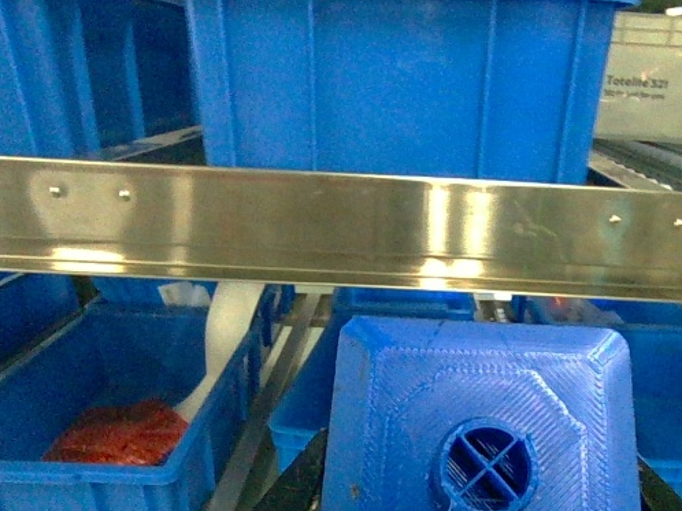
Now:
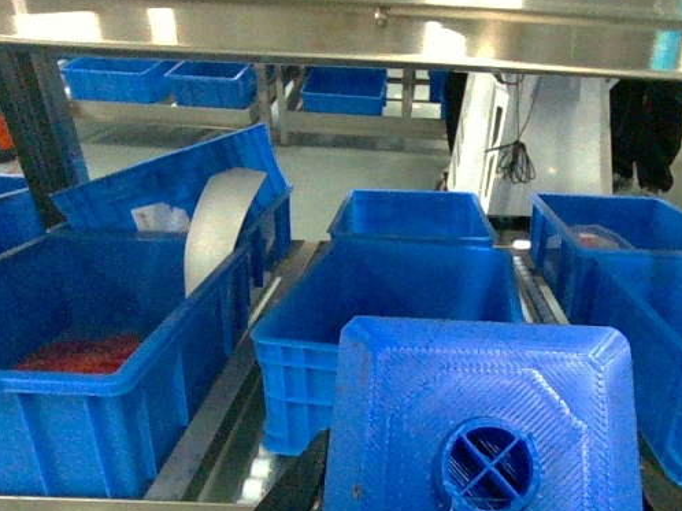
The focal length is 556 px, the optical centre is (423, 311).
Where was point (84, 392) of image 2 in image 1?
[141, 482]
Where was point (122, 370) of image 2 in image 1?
[170, 462]
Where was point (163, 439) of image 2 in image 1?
[196, 503]
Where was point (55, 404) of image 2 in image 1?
[119, 491]
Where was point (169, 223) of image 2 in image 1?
[190, 298]
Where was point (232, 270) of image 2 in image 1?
[247, 350]
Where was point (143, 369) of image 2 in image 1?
[186, 459]
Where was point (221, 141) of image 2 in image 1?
hidden
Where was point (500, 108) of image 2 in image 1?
hidden
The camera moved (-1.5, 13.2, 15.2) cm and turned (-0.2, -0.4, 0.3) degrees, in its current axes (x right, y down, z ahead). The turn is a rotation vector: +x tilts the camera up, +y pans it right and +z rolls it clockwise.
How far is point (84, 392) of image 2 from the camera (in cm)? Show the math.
Same point in image 1: (141, 482)
Lens distortion: small
Corrected for the turn = (141, 482) rotated by (0.2, 0.4, -0.3) degrees = (147, 481)
Shift in y = 481 - 392 = 89 px
Pixels from centre = 481 - 311 = 170 px
Depth = (focal length · move down - pixels from centre · move ahead) / shift = (556 · 13.2 - 170 · 15.2) / 89 = (7339.2 - 2584) / 89 = 4755.2 / 89 = 53.4 cm
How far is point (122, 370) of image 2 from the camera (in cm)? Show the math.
Same point in image 1: (170, 462)
Lens distortion: small
Corrected for the turn = (170, 462) rotated by (0.2, 0.4, -0.3) degrees = (176, 461)
Shift in y = 461 - 370 = 91 px
Pixels from centre = 461 - 311 = 150 px
Depth = (focal length · move down - pixels from centre · move ahead) / shift = (556 · 13.2 - 150 · 15.2) / 91 = (7339.2 - 2280) / 91 = 5059.2 / 91 = 55.6 cm
